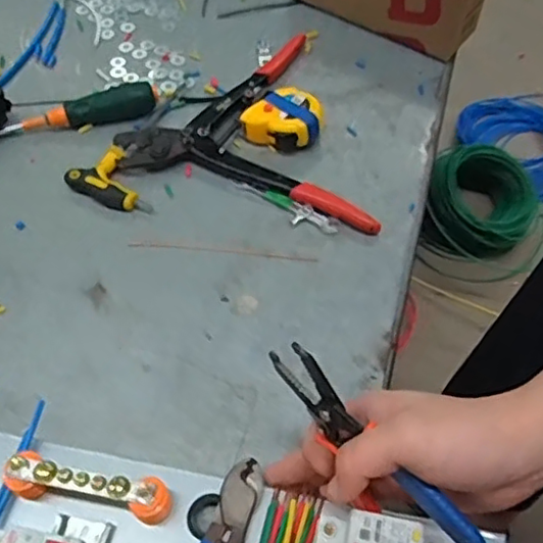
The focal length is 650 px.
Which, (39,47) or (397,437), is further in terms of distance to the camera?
(39,47)

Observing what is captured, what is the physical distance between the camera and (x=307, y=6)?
821mm

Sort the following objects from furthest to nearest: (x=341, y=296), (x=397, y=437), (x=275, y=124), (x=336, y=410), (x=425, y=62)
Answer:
(x=425, y=62) → (x=275, y=124) → (x=341, y=296) → (x=336, y=410) → (x=397, y=437)

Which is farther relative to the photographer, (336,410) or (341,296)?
(341,296)

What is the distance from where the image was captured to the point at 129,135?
65.7 centimetres

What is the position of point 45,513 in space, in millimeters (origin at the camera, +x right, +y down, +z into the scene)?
(-147, 158, 441)

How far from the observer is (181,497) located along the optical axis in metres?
0.452

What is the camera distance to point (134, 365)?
52.4cm

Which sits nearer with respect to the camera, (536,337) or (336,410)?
(336,410)

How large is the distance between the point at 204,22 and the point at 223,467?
0.553 meters

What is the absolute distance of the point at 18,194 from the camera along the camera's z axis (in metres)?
0.633

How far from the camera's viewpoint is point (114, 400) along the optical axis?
1.662ft

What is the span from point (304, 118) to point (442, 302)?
54.8 centimetres

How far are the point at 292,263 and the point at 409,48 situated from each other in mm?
355

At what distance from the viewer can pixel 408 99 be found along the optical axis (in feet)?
2.393

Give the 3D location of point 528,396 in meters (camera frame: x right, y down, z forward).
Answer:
(0.144, 0.070, 0.355)

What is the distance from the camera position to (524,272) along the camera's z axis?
107.6 centimetres

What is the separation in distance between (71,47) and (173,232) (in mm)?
322

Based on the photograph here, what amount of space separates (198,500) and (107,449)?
79 millimetres

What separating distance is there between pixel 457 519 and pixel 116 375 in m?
0.285

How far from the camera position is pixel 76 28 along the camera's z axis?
799mm

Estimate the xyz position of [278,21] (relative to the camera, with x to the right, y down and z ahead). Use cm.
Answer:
(0.9, -31.1, 80.6)

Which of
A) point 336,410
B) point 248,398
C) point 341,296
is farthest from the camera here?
point 341,296
